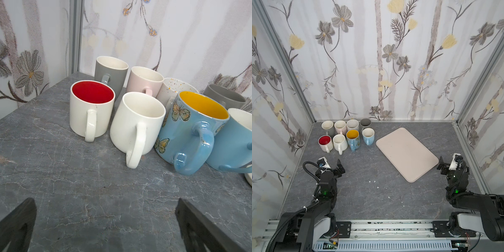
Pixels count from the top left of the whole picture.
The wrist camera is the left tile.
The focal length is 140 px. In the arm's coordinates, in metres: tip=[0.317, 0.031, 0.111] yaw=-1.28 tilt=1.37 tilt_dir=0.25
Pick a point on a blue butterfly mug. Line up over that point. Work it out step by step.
Blue butterfly mug: at (182, 131)
Where the gripper would land: (86, 247)
Gap right in the picture ≈ 0.133 m
Gap up in the picture ≈ 0.131 m
Picture right, in the arm's axes = (cos(yaw), sin(yaw)) = (cos(-1.28), sin(-1.28)) = (0.287, -0.958)
Picture up, in the arm's axes = (-sin(yaw), cos(yaw)) = (0.958, 0.287)
Move = gap right · picture right + gap up · picture up = 0.133 · (0.287, -0.958) + 0.131 · (0.958, 0.287) = (0.164, -0.090) m
Target = tip + move = (0.317, 0.031) + (0.164, -0.090) = (0.481, -0.059) m
Distance to move = √(0.164² + (-0.090)²) = 0.187 m
Already lined up (within 0.02 m)? 0.187 ≥ 0.02, so no
